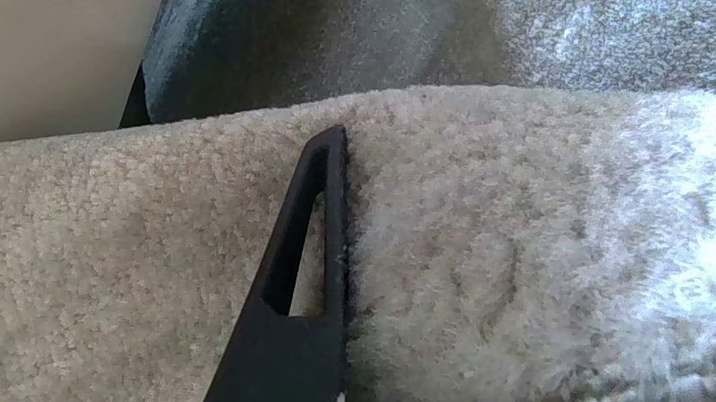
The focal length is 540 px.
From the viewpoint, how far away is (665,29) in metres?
0.238

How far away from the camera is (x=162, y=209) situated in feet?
0.483

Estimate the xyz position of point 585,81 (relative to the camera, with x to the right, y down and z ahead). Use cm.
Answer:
(11.2, -6.0, 26.5)

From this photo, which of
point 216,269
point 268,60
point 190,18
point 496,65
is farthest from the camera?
point 190,18

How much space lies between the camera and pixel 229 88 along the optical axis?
1.814 feet

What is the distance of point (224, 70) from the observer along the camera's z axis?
0.561 meters

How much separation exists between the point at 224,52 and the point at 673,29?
1.430 ft

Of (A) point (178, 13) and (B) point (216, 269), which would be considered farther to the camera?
(A) point (178, 13)

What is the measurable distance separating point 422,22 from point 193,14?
0.373m

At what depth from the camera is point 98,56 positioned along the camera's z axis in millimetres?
256

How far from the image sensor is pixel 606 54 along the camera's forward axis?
258mm

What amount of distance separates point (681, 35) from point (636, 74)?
24 millimetres

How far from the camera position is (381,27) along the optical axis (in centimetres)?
38.2

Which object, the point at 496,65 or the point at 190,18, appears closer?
the point at 496,65

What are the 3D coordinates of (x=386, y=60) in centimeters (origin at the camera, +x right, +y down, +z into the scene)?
(2.0, -10.0, 37.8)

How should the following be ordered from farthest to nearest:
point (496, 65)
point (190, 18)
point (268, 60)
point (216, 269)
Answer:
point (190, 18) > point (268, 60) > point (496, 65) > point (216, 269)

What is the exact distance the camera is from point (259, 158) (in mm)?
139

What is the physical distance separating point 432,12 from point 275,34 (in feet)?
0.629

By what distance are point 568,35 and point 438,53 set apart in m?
0.088

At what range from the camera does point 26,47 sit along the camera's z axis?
8.98 inches

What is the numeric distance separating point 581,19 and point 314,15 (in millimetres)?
241

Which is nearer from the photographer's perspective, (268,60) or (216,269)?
(216,269)

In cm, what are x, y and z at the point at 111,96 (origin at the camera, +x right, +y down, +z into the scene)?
(-13.2, -5.6, 28.3)
